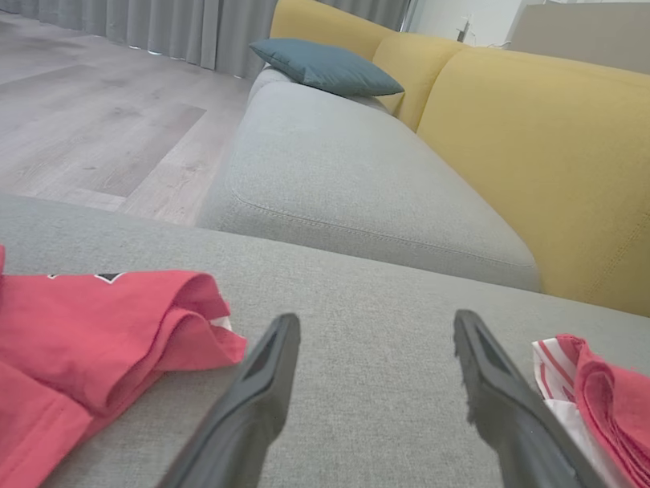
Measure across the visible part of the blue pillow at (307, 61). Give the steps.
Real size ≈ 66.1 cm
Endpoints: (250, 44), (403, 90)
Apparent size = √((403 − 250)² + (90 − 44)²) = 160 px
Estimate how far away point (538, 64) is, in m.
0.933
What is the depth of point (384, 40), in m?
2.311
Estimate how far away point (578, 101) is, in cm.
74.7
